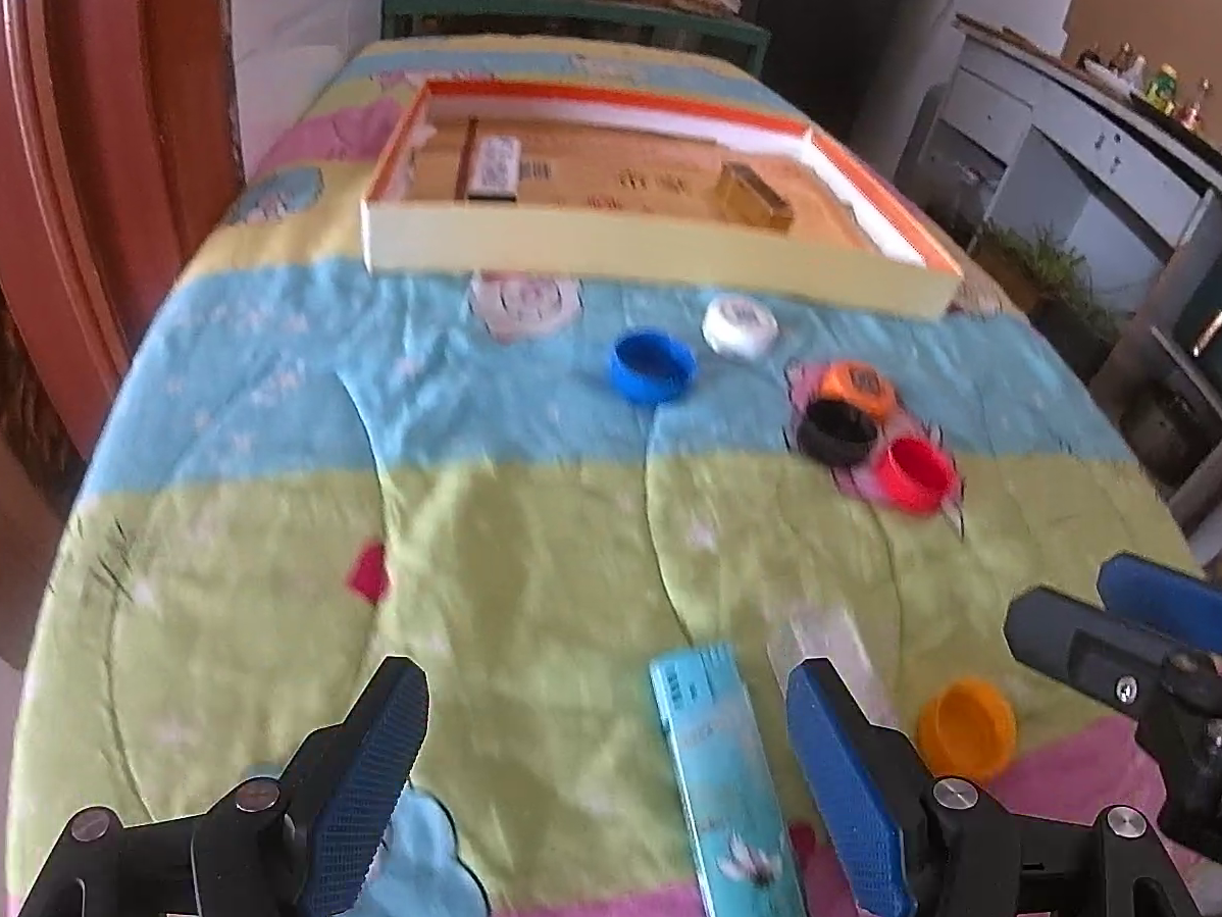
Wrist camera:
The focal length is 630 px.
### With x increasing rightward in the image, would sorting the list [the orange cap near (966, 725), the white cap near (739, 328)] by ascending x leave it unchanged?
No.

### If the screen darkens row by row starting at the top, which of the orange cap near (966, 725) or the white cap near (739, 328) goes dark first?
The white cap.

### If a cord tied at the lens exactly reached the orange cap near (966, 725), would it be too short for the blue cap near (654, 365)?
Yes.

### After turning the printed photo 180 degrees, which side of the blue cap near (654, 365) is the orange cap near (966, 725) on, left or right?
Left.

